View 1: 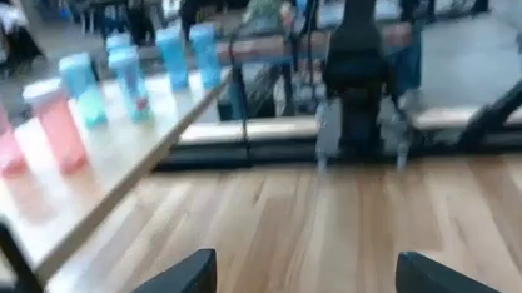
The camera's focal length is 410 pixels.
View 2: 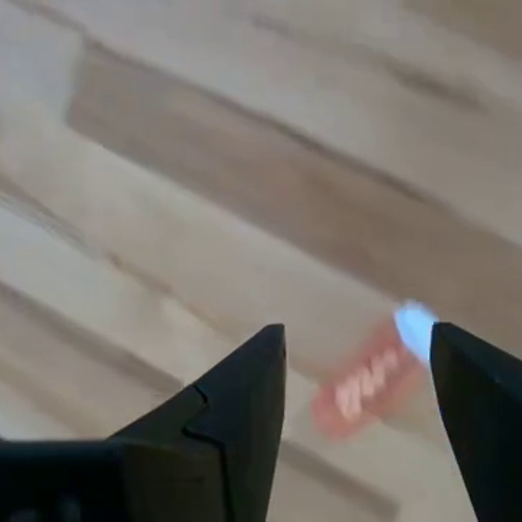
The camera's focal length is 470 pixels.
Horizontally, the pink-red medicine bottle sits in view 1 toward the left.
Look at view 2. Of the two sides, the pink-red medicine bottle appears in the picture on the right.
